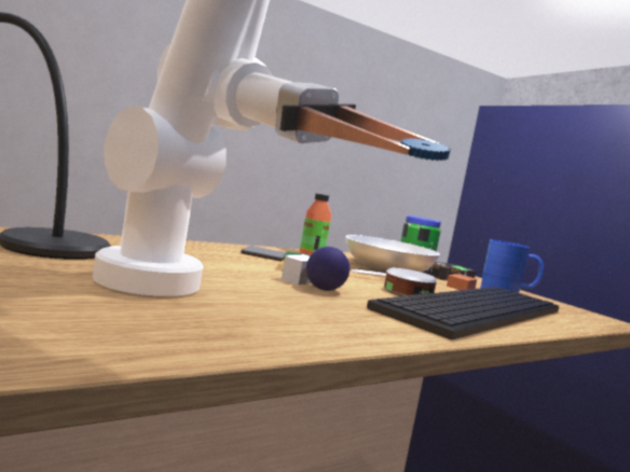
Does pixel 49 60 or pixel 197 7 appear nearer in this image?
pixel 197 7

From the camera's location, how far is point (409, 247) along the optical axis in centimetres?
114.2

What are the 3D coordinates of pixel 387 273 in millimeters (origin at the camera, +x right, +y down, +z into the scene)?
(121, 62, 847)

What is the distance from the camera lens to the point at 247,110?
0.547m

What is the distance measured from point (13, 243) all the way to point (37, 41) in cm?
28.1

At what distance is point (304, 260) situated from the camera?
0.776 m

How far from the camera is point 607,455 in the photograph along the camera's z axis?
1118mm

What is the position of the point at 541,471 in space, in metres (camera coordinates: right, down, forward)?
(0.548, 0.572, 1.234)

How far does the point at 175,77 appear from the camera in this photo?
54.5 centimetres

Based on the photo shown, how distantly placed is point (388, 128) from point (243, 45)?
20.9cm

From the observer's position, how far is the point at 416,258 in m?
0.975

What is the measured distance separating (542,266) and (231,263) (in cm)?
61.9

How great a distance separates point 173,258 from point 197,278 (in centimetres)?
3.8

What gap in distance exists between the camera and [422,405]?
153.5cm

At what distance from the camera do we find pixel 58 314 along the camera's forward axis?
1.523 ft

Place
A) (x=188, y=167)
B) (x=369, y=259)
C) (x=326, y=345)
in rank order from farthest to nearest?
(x=369, y=259), (x=188, y=167), (x=326, y=345)

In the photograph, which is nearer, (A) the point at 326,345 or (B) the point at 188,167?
(A) the point at 326,345
